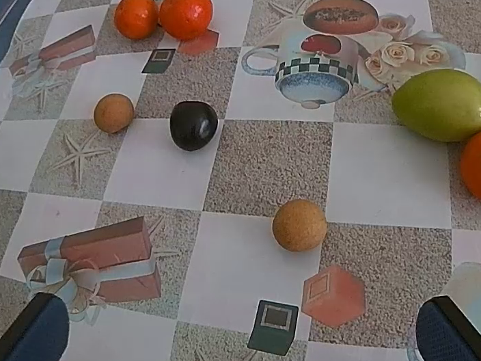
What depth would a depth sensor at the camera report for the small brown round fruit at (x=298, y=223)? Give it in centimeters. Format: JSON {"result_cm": 19.0}
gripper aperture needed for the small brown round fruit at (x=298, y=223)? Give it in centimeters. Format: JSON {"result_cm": 2.5}
